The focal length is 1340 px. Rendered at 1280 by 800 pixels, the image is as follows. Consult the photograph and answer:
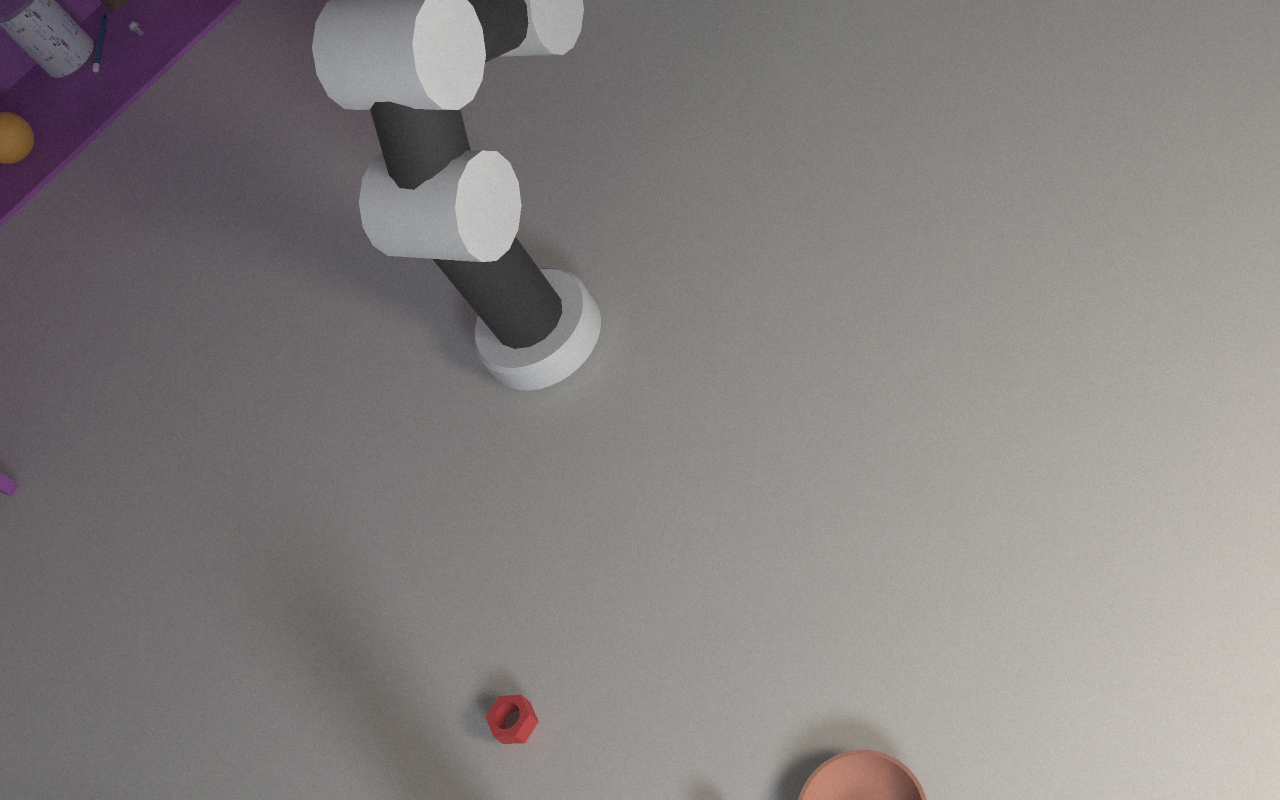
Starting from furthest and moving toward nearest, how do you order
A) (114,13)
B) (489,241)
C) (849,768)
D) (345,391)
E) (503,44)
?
(114,13) → (345,391) → (503,44) → (489,241) → (849,768)

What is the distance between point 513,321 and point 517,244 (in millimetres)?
68

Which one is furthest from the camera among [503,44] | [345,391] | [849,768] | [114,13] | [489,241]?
[114,13]

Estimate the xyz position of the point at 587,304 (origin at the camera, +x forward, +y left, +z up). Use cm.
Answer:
(117.4, 4.6, 8.4)

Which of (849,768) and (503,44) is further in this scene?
(503,44)

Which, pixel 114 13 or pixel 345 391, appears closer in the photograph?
pixel 345 391

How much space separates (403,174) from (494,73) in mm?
463

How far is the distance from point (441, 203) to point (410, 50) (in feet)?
0.390

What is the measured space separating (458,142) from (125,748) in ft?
1.953

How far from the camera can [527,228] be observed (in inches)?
51.20

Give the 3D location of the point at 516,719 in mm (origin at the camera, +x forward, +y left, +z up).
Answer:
(1020, 94, -244)

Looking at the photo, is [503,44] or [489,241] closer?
[489,241]

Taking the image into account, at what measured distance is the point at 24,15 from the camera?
169.4cm

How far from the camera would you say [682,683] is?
3.227 ft

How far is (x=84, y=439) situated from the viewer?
138.5 centimetres

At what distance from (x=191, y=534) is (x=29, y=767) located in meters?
0.242

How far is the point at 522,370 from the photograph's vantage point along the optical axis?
3.808 feet

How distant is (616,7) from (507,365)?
1.565 ft

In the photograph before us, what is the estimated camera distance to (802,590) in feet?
3.237

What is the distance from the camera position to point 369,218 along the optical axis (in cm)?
105.0

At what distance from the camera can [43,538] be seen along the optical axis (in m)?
1.329

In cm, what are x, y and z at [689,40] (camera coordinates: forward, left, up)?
(135.6, -5.0, 36.4)

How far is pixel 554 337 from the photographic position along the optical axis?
1164 millimetres
